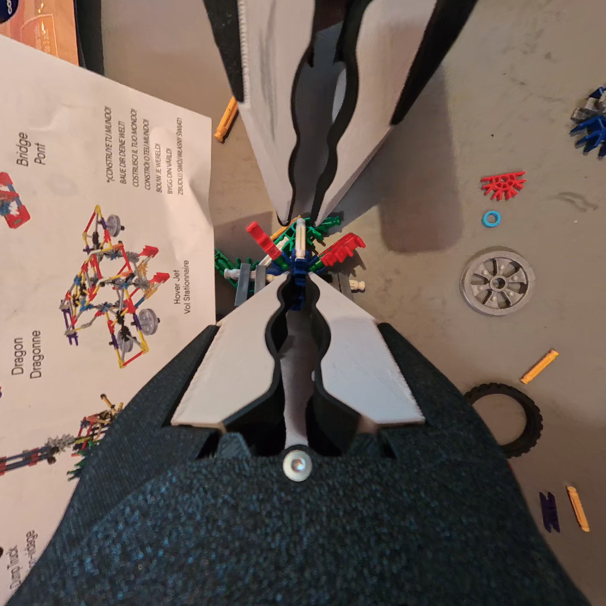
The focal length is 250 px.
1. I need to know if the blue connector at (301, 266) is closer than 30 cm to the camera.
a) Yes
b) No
a) Yes
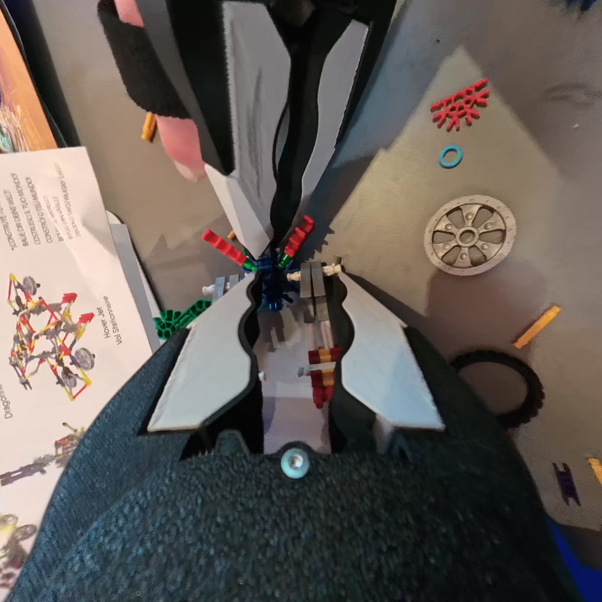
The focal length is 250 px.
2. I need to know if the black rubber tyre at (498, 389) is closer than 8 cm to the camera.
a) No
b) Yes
a) No
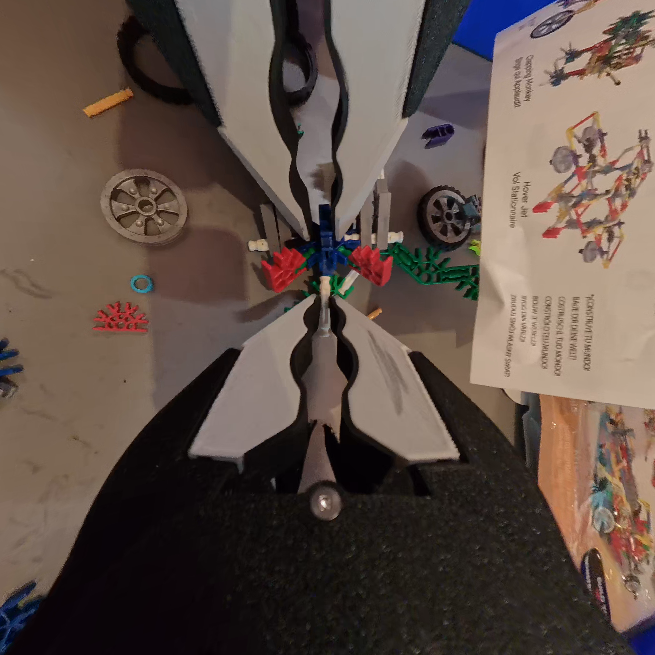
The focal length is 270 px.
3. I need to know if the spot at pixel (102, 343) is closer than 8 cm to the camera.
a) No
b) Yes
a) No
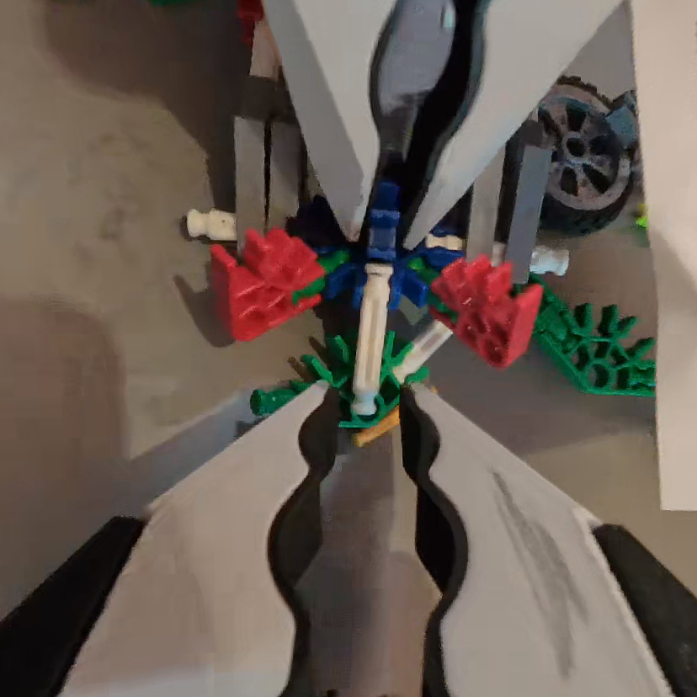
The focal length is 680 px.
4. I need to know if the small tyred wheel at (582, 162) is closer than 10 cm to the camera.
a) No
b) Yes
a) No
